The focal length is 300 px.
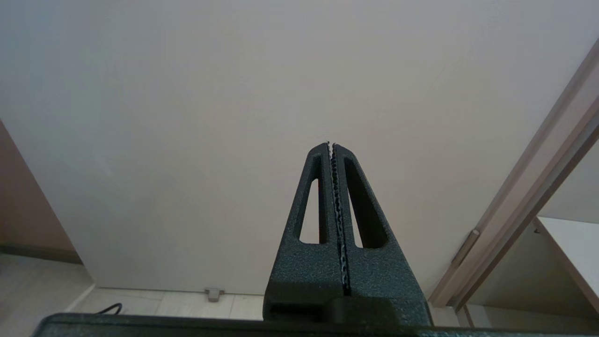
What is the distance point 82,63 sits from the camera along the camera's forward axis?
0.436m

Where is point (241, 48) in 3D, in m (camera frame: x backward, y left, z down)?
(-0.419, 0.083, -0.173)

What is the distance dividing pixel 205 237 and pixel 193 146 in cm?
24.6

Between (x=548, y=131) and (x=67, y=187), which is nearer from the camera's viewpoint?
(x=548, y=131)

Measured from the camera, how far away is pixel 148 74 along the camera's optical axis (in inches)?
17.47

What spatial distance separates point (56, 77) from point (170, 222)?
33.3 cm

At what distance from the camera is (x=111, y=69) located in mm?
441

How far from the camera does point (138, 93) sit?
1.521ft

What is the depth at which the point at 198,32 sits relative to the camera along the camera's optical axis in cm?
40.7

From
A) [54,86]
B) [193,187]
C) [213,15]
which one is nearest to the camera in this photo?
[213,15]

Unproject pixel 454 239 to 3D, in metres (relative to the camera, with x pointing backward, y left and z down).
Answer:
(-0.657, -0.346, 0.155)

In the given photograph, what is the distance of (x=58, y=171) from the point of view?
56.1 cm

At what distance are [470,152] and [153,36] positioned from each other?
1.763 feet

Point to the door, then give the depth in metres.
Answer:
(187, 116), 0.486 metres

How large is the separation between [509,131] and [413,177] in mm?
170

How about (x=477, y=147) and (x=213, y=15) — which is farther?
(x=477, y=147)

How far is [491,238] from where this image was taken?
2.042 feet

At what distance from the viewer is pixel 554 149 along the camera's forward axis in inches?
19.11
